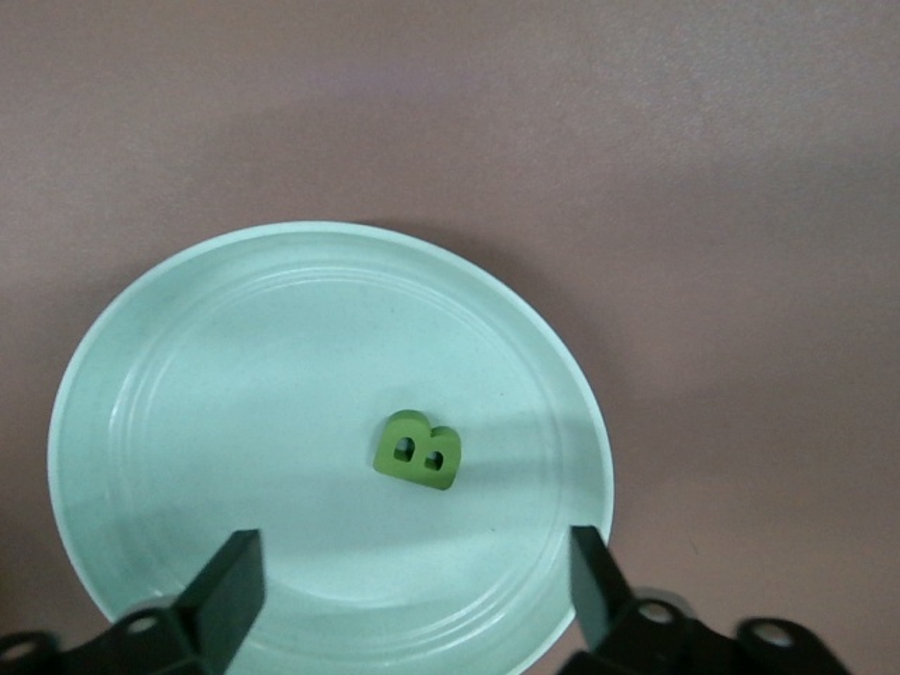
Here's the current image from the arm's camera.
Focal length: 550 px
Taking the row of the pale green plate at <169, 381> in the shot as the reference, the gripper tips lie below it.
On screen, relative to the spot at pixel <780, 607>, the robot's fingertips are higher.
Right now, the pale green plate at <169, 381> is 11.0 centimeters from the gripper tips.
